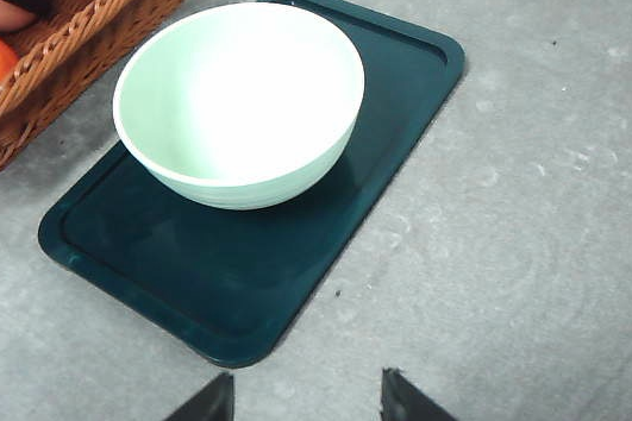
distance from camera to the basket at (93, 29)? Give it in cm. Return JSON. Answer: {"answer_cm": 32.9}
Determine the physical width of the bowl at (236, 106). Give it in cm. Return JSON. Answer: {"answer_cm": 12.8}
